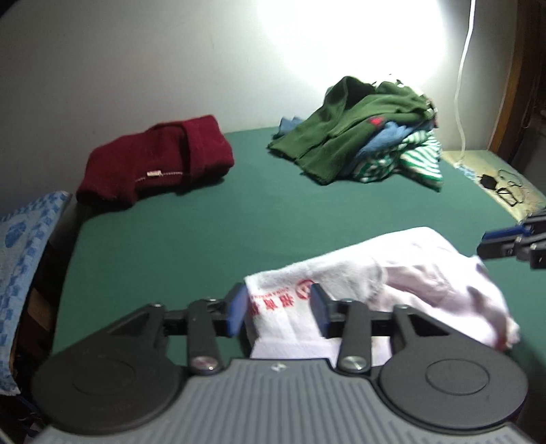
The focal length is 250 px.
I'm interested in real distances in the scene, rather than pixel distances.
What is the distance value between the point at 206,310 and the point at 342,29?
0.70 meters

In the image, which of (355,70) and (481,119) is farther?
(481,119)

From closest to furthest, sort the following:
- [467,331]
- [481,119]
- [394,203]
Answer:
[467,331] < [394,203] < [481,119]

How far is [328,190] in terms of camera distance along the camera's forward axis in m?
0.40

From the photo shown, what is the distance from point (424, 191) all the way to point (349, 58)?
416 mm

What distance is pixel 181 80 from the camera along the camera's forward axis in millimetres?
461

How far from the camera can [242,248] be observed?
30.3 centimetres

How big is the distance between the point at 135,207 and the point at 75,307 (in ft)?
0.61

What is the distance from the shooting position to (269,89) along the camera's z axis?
0.55 m

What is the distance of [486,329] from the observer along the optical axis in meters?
0.18

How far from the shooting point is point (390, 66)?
596mm

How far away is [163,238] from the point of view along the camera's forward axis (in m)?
0.31

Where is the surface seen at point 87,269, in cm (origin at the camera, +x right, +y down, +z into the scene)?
(-25.4, 5.6, 26.1)

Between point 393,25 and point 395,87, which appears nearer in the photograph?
point 395,87

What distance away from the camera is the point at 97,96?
39.4 cm

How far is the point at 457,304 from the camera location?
0.20 metres

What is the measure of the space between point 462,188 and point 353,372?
53.2 cm

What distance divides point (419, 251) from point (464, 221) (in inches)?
7.45

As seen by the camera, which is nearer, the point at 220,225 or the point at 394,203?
the point at 220,225

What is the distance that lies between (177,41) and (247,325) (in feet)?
1.79

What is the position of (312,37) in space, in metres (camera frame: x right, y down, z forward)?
(0.075, -0.460, 0.491)

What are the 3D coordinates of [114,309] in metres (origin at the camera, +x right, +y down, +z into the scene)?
(-0.183, 0.091, 0.226)

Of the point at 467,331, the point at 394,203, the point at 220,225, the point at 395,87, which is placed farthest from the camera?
the point at 395,87
